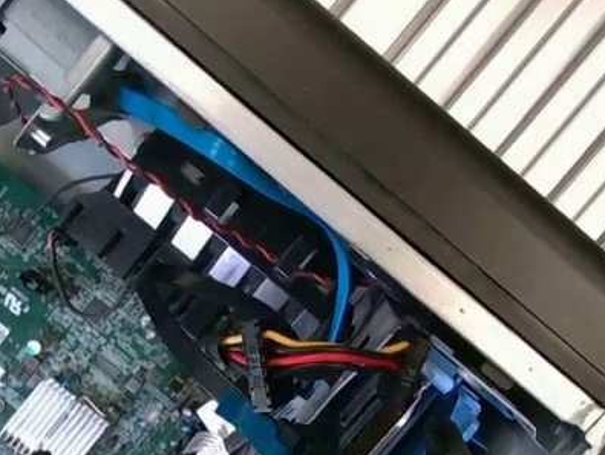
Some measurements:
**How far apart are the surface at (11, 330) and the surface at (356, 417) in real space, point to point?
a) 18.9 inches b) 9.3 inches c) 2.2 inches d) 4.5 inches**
b

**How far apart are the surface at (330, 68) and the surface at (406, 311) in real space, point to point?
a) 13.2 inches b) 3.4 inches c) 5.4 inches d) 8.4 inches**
b

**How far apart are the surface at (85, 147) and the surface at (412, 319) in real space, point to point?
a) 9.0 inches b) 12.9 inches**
a

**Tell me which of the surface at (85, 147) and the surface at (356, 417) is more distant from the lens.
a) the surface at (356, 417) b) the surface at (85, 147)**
b

